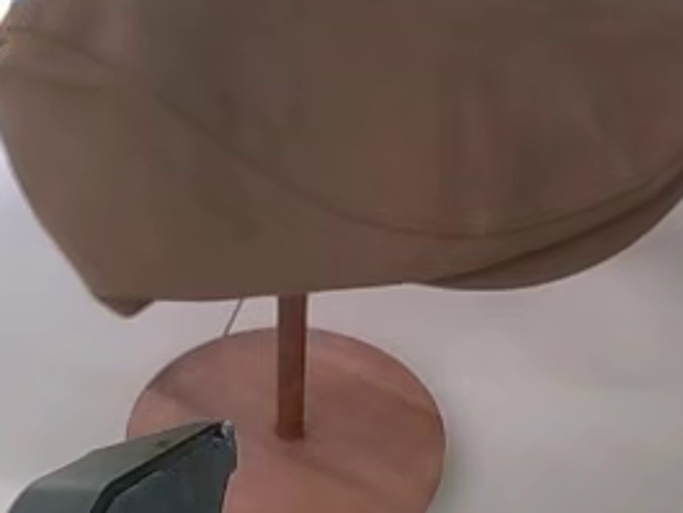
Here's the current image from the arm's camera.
1. the depth at point <189, 155>?
(1) 50 inches
(2) 11 inches
(3) 23 inches
(4) 108 inches
(2)
2. How far away does point <480, 222> sit from the point where this was shot?
(1) 11 inches
(2) 7 inches
(1)
3. Estimate how far point <246, 112> lies from point <545, 132> in the physical scene.
3 inches
4. What depth would a depth sensor at the camera report for point <313, 238>?
(1) 11 inches
(2) 18 inches
(1)
5. Taking depth into account, what's the distance between point <356, 271> and point <189, 155>?
(1) 3 inches
(2) 2 inches
(3) 1 inch
(2)
